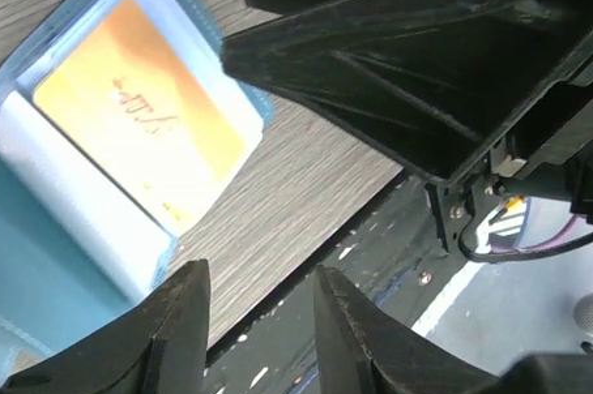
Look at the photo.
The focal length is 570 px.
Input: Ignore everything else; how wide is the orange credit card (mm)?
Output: 54
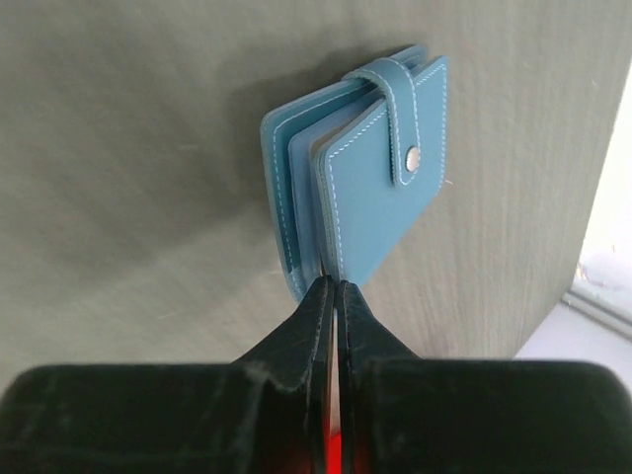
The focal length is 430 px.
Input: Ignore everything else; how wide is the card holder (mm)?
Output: 69
